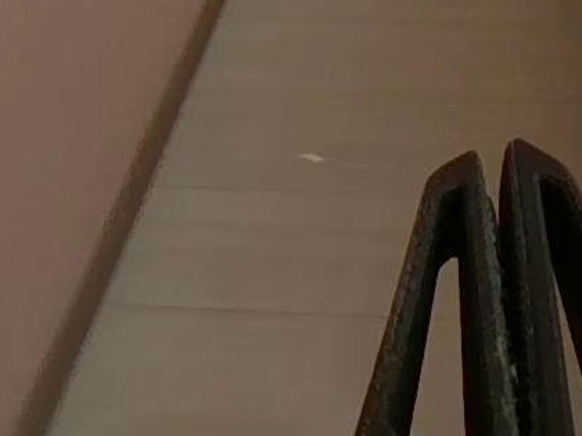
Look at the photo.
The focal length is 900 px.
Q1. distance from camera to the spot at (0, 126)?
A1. Seen from the camera, the spot at (0, 126) lies at a depth of 88.9 cm.

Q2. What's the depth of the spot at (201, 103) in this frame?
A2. The spot at (201, 103) sits 132.7 cm from the camera.

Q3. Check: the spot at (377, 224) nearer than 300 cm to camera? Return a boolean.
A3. True

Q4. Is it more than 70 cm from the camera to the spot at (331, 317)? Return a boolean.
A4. True

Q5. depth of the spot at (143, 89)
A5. Along the camera's viewing axis, the spot at (143, 89) is 121.1 cm out.

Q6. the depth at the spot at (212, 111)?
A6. The camera sees the spot at (212, 111) at a depth of 130.9 cm.

